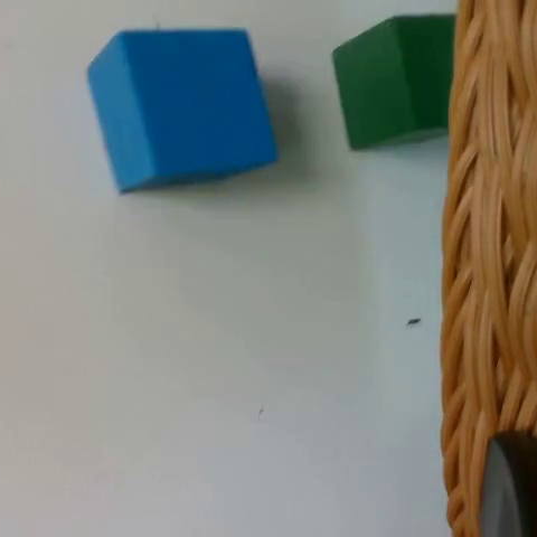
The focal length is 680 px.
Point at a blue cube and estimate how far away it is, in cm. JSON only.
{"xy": [184, 116], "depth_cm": 25.2}
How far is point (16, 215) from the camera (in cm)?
27.1
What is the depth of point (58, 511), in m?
0.274
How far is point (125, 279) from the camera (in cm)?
29.0
